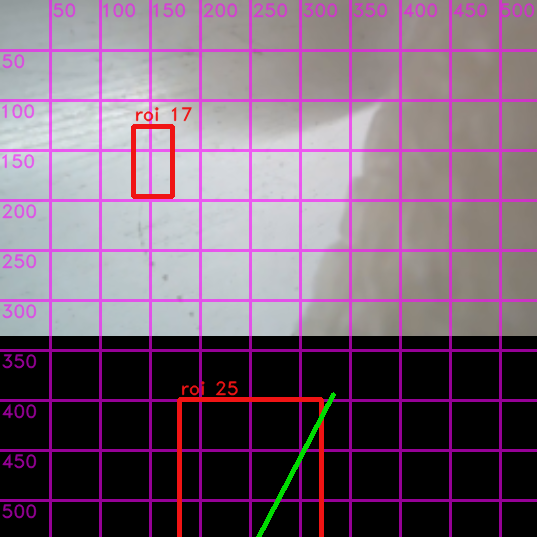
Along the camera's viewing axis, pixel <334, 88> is 172 millimeters out.
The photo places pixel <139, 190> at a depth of 165 millimeters.
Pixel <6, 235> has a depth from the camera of 156 millimeters.
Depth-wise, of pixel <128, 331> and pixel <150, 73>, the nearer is pixel <150, 73>.
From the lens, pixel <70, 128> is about 142 millimeters away.
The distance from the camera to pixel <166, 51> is 138 millimeters.
